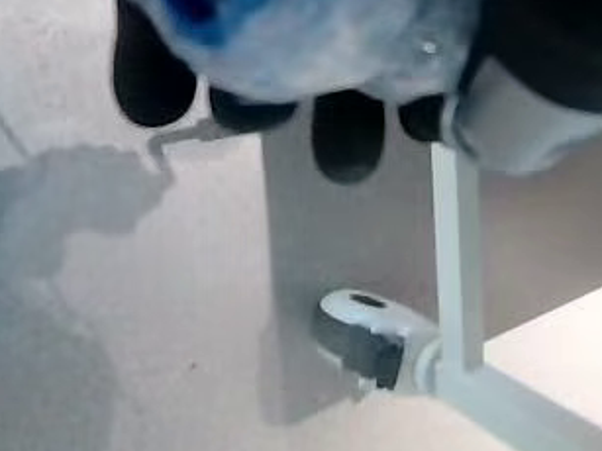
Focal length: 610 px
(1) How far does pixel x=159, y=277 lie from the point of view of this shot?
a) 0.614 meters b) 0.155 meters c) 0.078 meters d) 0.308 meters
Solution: a
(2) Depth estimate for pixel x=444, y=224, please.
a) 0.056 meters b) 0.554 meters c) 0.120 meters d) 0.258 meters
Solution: b
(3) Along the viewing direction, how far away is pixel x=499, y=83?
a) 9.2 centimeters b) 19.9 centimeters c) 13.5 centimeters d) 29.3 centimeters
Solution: a
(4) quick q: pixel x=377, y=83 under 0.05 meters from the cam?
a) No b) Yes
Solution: a
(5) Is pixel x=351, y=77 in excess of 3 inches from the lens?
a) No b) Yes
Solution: b
